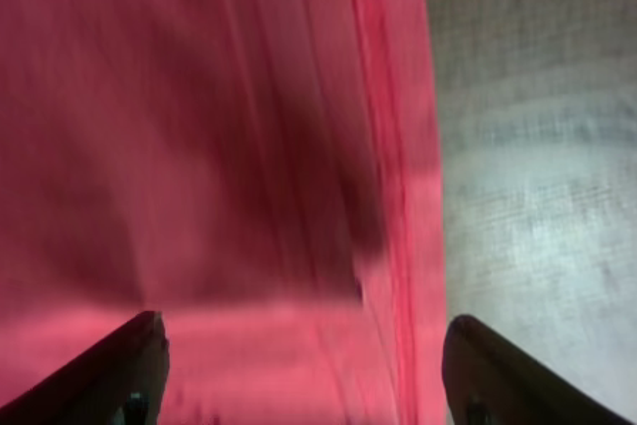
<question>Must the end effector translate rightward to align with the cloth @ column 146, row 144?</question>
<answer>no</answer>
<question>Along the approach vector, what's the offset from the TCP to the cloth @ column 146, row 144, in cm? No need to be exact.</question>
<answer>2 centimetres</answer>
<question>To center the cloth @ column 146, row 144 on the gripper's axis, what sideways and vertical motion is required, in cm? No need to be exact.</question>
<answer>left by 3 centimetres, then up by 3 centimetres</answer>
